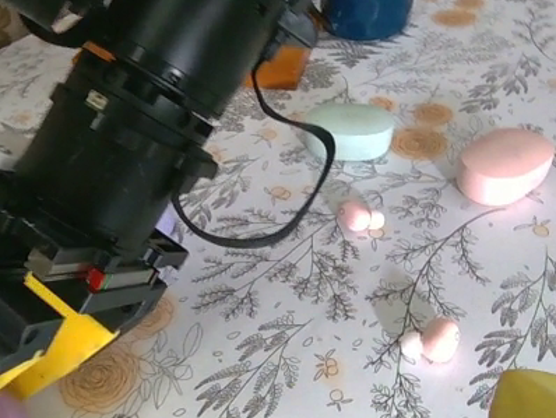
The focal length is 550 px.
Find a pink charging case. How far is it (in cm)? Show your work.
Location: (503, 165)
Opposite edges: (458, 167), (549, 167)
Apparent size = 549 - 458 = 91 px
True size ≈ 5.0 cm
Depth = focal length × true size / apparent size = 550 × 5.0 / 91 = 30.2 cm
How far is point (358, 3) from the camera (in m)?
0.48
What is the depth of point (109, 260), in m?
0.18
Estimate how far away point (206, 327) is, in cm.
28.1
